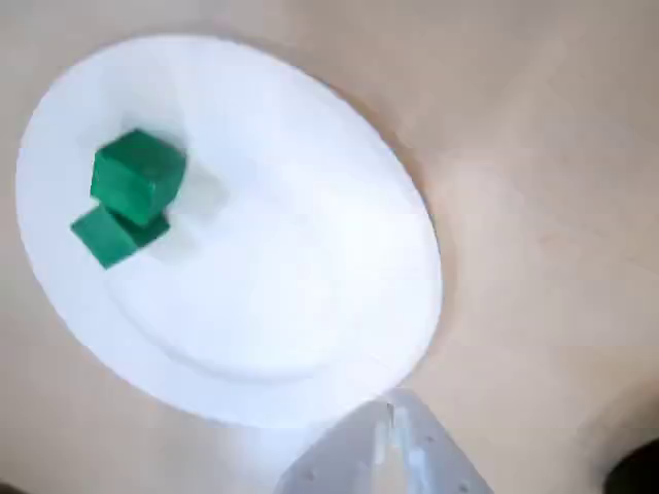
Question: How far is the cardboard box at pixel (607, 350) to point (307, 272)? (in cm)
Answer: not in view

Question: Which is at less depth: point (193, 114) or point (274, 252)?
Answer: point (193, 114)

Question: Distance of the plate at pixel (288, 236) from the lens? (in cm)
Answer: 15.3 cm

